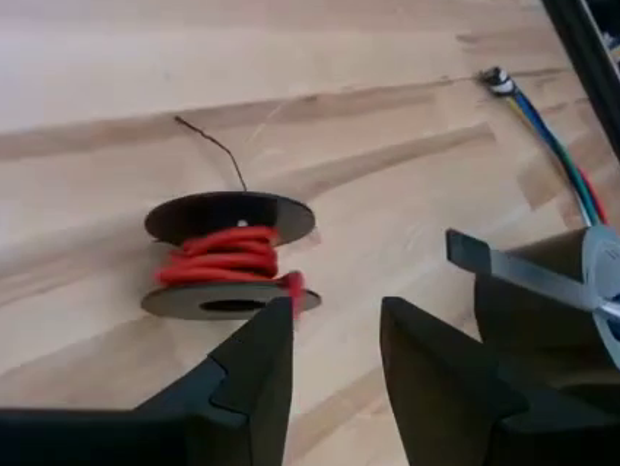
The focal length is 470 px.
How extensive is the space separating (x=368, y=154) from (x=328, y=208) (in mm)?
60

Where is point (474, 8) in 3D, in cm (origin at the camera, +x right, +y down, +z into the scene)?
(16.8, -23.0, 49.4)

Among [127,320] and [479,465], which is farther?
[127,320]

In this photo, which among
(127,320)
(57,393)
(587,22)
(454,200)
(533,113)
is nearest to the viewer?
(57,393)

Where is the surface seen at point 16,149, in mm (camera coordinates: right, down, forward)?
(-116, -33, 179)

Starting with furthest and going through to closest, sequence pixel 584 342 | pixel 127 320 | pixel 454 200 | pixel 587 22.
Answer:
pixel 587 22, pixel 454 200, pixel 584 342, pixel 127 320

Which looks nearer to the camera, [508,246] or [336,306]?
[336,306]

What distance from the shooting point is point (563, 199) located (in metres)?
0.483

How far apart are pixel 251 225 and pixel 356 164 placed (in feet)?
0.470

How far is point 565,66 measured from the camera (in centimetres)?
61.2

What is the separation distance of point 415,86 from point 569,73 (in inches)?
13.84

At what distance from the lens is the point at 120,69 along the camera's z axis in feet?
0.716

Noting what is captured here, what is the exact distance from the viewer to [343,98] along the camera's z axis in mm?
316

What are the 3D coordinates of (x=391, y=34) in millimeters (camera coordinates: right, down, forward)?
(64, -157, 379)

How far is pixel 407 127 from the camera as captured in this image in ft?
1.156

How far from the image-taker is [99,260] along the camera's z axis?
186 millimetres

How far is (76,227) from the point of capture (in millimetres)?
184

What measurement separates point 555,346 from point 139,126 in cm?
27.5

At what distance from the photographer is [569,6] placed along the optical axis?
25.31 inches

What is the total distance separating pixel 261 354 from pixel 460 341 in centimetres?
3.3

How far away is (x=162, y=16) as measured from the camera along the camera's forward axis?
24.3 cm

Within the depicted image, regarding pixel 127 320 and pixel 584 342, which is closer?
pixel 127 320

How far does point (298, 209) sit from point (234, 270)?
34 millimetres
